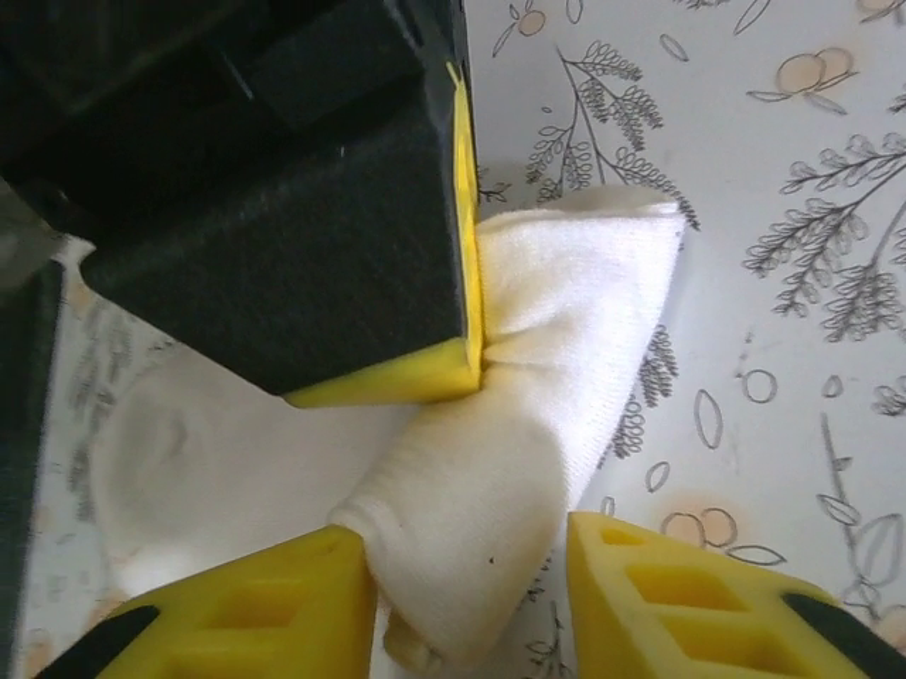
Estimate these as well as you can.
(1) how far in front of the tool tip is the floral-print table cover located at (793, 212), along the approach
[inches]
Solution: 1.7in more.
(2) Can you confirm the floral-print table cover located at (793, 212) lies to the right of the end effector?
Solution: yes
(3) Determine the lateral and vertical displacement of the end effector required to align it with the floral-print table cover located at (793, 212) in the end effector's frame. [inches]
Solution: You'd move 2.6in to the right and 1.8in up.
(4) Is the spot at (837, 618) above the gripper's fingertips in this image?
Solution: No.
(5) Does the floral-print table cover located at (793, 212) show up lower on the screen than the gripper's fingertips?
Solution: No.
